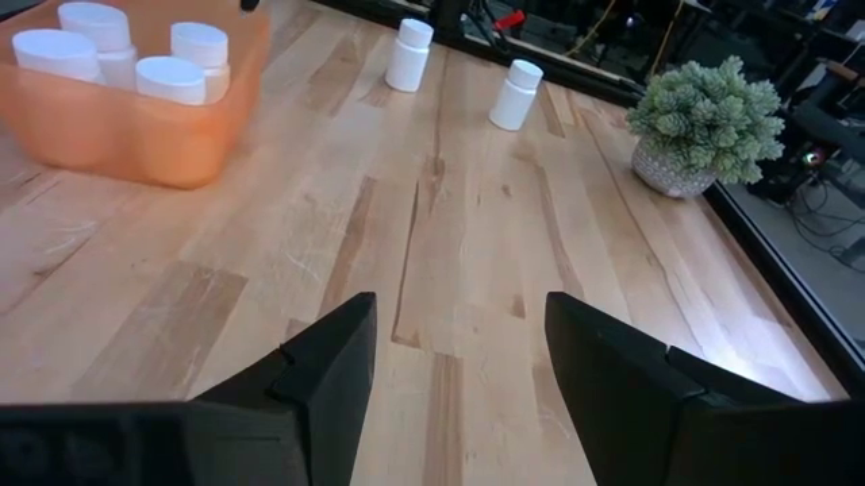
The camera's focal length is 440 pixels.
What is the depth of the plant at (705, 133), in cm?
46.9
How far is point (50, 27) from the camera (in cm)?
28.8
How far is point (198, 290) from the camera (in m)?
0.25
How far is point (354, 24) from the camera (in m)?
0.65
